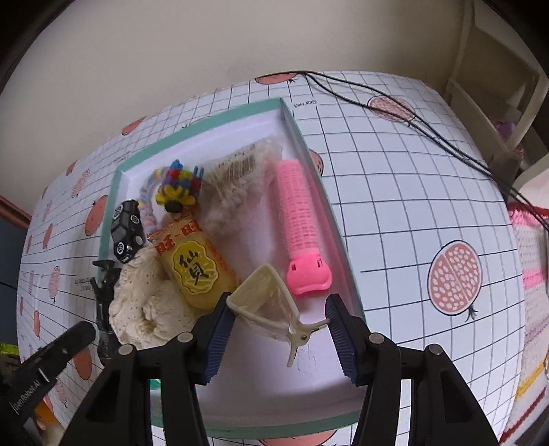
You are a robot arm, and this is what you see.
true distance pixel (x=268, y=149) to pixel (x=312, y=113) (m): 0.107
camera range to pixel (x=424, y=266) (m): 0.140
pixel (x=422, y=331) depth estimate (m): 0.123
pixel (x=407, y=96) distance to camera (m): 0.207
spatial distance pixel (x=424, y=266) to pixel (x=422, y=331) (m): 0.053
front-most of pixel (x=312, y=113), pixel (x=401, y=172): pixel (x=401, y=172)
